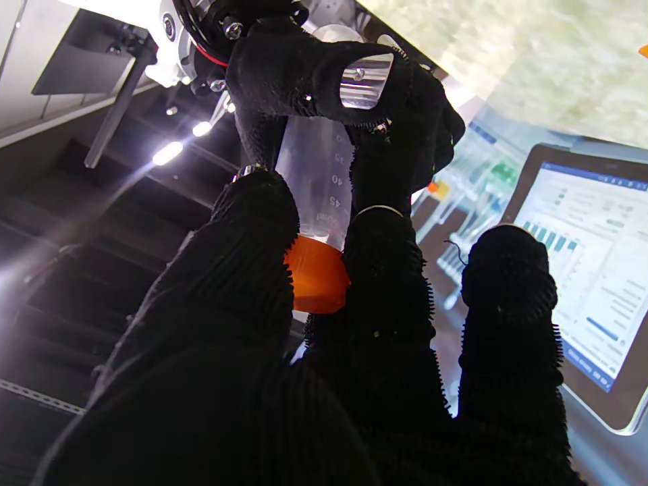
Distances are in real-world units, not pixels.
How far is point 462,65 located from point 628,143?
0.301m

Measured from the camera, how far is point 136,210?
4.478 metres

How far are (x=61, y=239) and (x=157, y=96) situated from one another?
79.07 inches

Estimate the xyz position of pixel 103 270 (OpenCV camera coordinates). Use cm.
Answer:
(-215.3, 26.5, 358.9)

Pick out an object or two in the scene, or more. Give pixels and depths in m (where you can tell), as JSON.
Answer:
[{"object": "orange cap", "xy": [316, 275], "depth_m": 0.120}, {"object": "tube", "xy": [317, 165]}]

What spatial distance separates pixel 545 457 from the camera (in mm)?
86

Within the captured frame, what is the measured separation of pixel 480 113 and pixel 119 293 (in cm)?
354.8

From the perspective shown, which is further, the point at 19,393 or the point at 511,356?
the point at 19,393

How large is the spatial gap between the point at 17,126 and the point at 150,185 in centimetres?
135.2

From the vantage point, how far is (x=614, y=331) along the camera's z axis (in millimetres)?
527

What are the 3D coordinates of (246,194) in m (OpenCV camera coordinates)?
(-0.020, -0.012, 0.094)

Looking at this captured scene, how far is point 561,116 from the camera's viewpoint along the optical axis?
614 millimetres

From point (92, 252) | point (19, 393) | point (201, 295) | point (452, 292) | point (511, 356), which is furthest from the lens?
point (92, 252)

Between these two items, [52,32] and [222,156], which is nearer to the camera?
[52,32]

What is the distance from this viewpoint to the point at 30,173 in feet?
12.714

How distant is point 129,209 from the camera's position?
14.547 feet

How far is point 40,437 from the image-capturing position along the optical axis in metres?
2.146

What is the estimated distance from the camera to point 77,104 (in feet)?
13.851
